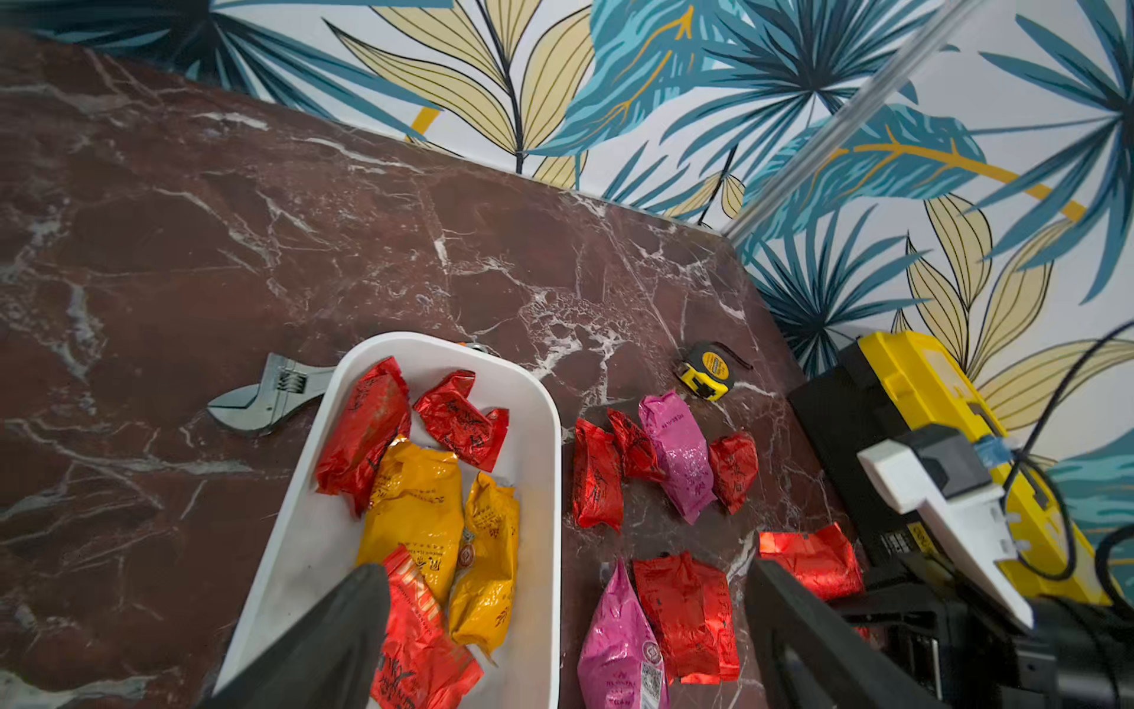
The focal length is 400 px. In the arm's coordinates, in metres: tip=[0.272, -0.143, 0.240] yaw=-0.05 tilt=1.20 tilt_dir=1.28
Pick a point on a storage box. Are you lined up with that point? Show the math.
Storage box: pixel (556, 467)
Where the gripper would land if lowered straight down: (378, 642)
Gap right in the image ~ 0.085 m
Gap up in the image ~ 0.099 m
Image right, in the arm's axes = (cos(yaw), sin(yaw)) = (cos(-0.05), sin(-0.05)) = (0.999, -0.050)
Image up, in the arm's axes = (-sin(yaw), cos(yaw)) = (0.050, 0.999)
Move = gap right * image right + gap up * image up = 0.085 * (0.999, -0.050) + 0.099 * (0.050, 0.999) = (0.090, 0.095) m
Target = tip + move = (0.272, -0.143) + (0.090, 0.095) = (0.362, -0.048) m
Length of the move = sqrt(0.090**2 + 0.095**2) = 0.131 m
Lined up (within 0.02 m)? 0.131 >= 0.02, so no
